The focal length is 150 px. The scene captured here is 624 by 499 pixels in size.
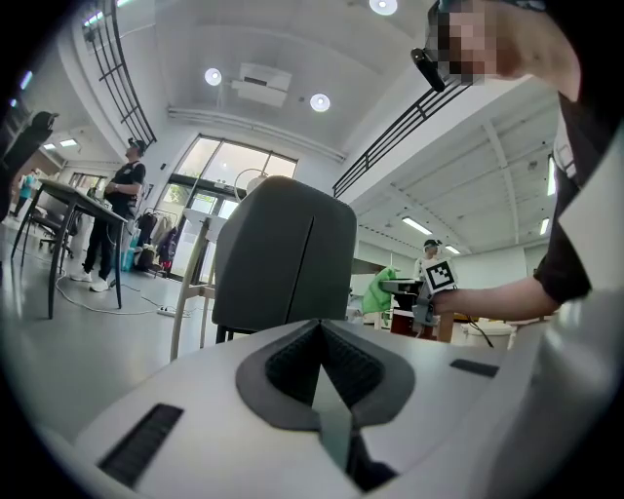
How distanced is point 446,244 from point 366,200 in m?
4.214

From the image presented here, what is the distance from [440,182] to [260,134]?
4996 millimetres

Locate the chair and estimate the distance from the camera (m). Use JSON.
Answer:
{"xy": [284, 254], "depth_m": 0.366}

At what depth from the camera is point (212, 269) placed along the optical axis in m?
0.873

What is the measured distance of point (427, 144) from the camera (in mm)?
1393

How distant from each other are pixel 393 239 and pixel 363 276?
80.87 inches

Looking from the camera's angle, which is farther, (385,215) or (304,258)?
(385,215)

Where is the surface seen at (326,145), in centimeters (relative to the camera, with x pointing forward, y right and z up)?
(428.5, 42.3, 340.1)

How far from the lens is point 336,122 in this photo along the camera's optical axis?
11.617ft

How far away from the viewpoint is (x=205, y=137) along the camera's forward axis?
3571 millimetres

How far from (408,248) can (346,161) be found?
162.51 inches

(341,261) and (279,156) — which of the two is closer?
(341,261)

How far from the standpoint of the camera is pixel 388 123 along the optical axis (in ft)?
8.471

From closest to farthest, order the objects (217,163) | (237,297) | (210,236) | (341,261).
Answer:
1. (237,297)
2. (341,261)
3. (210,236)
4. (217,163)

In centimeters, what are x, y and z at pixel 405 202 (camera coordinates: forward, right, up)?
(265.1, 187.1, 94.2)

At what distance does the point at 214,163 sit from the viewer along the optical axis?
3.605 m

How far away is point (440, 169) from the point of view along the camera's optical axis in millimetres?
1872

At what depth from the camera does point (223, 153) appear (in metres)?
3.766
